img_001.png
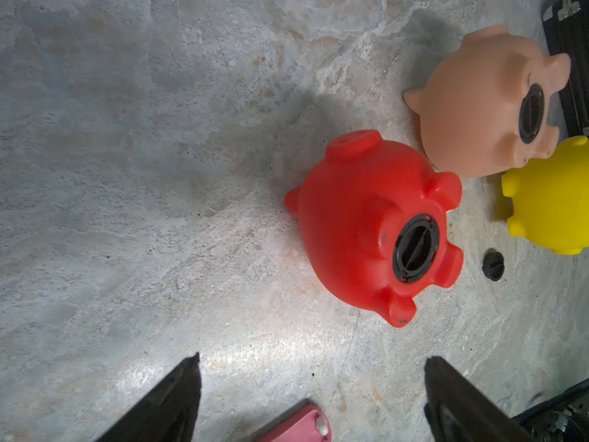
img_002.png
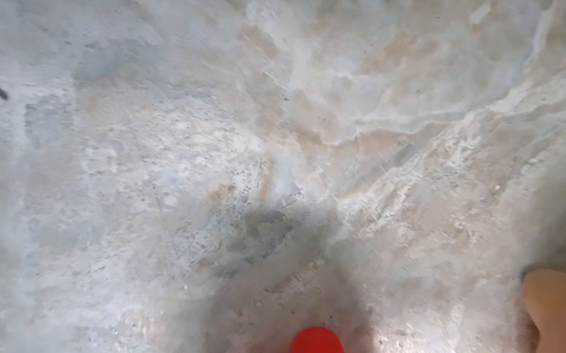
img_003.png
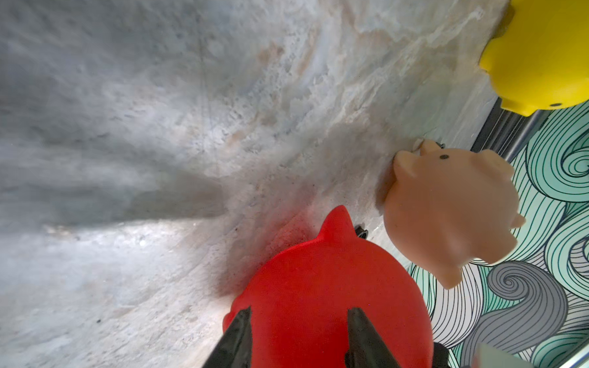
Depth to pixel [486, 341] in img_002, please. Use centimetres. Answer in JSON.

{"result_cm": 19.3}

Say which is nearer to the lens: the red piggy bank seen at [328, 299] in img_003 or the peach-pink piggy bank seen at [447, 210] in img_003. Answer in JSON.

{"result": "red piggy bank"}

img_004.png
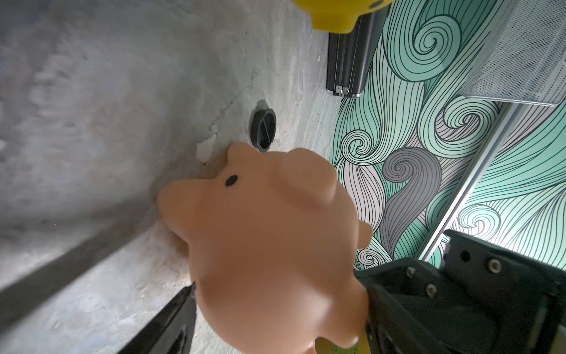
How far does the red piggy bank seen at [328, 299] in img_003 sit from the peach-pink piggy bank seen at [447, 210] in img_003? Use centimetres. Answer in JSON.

{"result_cm": 14.0}

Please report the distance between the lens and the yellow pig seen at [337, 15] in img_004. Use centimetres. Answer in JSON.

{"result_cm": 12.0}

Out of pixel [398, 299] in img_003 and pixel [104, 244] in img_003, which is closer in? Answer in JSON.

{"result": "pixel [104, 244] in img_003"}

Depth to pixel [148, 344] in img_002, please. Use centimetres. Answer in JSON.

{"result_cm": 19.0}

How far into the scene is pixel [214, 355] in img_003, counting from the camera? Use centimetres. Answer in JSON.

{"result_cm": 6.8}

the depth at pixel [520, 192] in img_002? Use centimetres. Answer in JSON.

{"result_cm": 17.5}

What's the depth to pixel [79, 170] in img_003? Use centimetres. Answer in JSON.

{"result_cm": 6.9}

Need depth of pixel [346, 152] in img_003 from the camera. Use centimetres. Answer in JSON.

{"result_cm": 15.8}

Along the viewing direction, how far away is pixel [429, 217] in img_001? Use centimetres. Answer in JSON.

{"result_cm": 15.1}

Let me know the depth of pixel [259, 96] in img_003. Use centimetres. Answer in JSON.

{"result_cm": 9.5}

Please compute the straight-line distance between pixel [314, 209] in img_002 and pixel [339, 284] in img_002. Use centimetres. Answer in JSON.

{"result_cm": 4.0}

